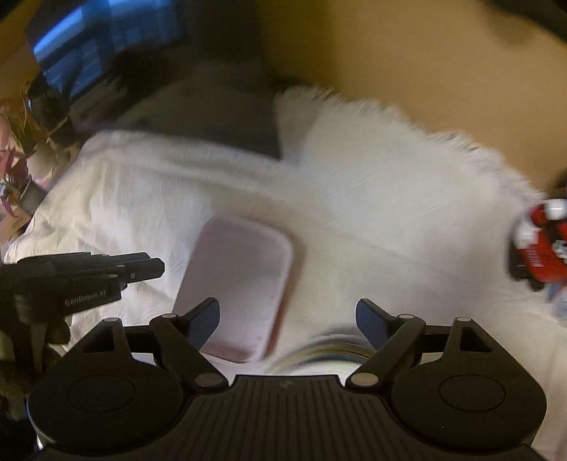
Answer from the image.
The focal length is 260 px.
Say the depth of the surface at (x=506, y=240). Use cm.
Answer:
30.0 cm, roughly.
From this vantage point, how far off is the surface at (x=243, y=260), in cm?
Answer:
The surface at (x=243, y=260) sits about 34.8 cm away.
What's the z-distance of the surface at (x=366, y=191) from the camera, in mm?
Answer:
Around 342 mm.
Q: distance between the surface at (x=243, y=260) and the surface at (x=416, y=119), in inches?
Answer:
It's about 12.2 in.
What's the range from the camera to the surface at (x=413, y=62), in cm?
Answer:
It's about 24.2 cm away.
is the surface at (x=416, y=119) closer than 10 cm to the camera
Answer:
no
